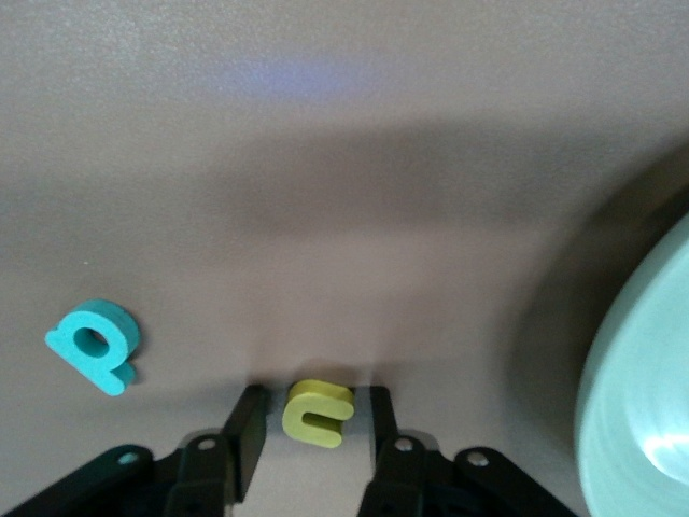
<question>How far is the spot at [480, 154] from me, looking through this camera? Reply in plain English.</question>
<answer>Seen from the camera, the spot at [480, 154] lies at a depth of 125 mm.</answer>
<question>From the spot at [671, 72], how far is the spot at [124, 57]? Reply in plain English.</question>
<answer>From the spot at [671, 72] to the spot at [124, 57] it is 154 mm.</answer>
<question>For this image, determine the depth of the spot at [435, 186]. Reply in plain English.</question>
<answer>The z-distance from the camera to the spot at [435, 186] is 128 mm.</answer>
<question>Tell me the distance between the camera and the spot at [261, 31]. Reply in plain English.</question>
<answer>Looking through the camera, the spot at [261, 31] is about 113 mm away.</answer>
